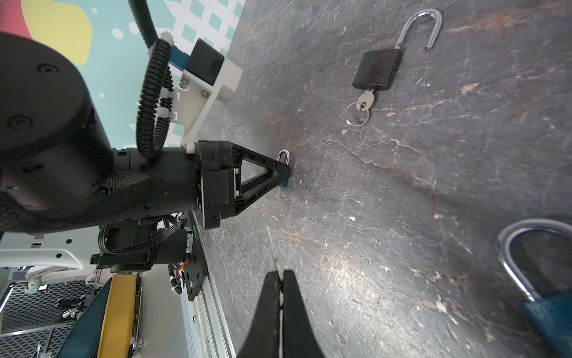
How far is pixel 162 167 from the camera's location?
0.537 feet

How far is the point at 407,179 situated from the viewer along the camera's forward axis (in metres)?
0.143

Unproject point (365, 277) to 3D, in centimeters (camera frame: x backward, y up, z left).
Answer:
(-15.1, -7.5, -6.4)

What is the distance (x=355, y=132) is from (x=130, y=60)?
58.0cm

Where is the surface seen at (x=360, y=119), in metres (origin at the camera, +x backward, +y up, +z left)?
(-0.182, 0.044, -0.073)

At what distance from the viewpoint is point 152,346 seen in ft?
1.575

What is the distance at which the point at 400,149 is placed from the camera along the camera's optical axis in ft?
0.495

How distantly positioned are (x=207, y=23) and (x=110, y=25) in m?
0.218

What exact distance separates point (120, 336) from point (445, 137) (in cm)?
80.1

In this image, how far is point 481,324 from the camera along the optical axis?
10.4cm

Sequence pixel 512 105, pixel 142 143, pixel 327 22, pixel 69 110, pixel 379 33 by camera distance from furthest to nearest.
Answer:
pixel 327 22, pixel 379 33, pixel 142 143, pixel 512 105, pixel 69 110

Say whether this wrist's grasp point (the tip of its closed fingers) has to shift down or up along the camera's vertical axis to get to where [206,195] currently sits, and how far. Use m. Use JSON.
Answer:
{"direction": "up", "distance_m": 0.032}

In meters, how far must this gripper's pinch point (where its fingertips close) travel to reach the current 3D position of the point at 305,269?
0.110

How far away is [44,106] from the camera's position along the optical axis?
86 mm

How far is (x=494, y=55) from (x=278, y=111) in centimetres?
21.1

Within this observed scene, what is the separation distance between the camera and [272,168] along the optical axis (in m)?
0.222

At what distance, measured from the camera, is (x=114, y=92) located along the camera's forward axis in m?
0.501

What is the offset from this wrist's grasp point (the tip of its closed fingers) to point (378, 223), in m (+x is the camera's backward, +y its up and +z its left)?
(-0.058, 0.014, -0.075)

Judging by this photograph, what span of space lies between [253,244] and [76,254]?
254 millimetres

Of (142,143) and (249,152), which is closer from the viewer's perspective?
(142,143)

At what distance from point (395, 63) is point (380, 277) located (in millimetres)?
154

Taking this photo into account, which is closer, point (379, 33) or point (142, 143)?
point (142, 143)

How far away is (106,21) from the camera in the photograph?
1.461 ft

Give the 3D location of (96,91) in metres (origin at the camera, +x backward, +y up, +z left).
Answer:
(-0.484, 0.181, 0.448)

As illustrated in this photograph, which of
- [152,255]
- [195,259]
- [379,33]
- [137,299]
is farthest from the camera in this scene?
[137,299]

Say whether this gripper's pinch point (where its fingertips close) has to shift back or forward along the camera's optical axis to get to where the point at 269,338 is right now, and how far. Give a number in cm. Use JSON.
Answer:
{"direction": "back", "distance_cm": 3.5}

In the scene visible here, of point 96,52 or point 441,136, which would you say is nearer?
point 441,136
